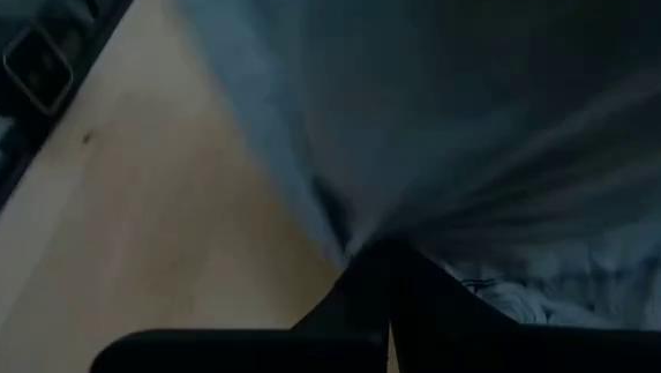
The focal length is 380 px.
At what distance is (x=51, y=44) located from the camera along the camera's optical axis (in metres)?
0.260

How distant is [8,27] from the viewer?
0.791 feet

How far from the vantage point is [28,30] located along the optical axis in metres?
0.245

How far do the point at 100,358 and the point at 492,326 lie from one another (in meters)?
0.052

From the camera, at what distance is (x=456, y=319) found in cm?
6.0

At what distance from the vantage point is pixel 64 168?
246 mm

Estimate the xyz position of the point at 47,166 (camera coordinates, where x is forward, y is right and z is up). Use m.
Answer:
(0.245, -0.179, 0.012)

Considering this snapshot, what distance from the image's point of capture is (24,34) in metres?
0.242

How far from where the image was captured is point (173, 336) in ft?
0.122

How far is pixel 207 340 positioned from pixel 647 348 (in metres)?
0.042

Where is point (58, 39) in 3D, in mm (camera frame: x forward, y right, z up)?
(268, -188, 101)

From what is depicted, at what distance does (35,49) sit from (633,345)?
32.2 cm

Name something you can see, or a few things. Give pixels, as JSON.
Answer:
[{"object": "liner", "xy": [494, 120]}]

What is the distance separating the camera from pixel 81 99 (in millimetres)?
280
